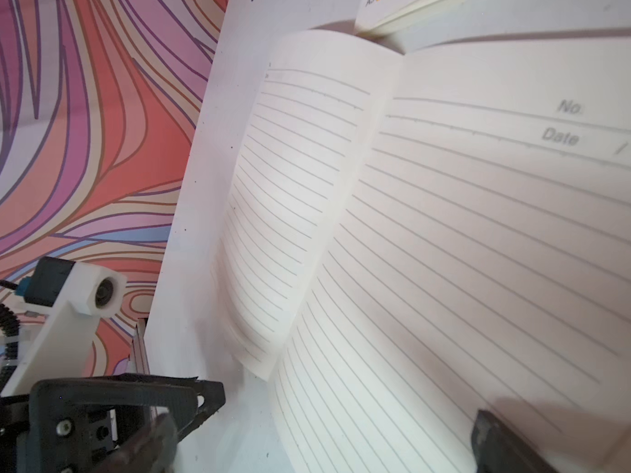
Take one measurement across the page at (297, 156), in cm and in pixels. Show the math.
Physical span ≈ 23.2 cm
Edges: (225, 332), (347, 35)
Apparent span = sqrt((347 - 225)^2 + (332 - 35)^2) = 321 px
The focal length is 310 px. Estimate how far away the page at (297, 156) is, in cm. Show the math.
Distance = focal length * physical span / apparent span = 310 * 23.2 / 321 = 22.4 cm
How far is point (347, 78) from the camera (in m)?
0.190
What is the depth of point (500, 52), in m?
0.118
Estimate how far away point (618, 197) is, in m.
0.086
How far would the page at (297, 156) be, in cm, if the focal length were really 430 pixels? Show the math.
Distance = focal length * physical span / apparent span = 430 * 23.2 / 321 = 31.1 cm
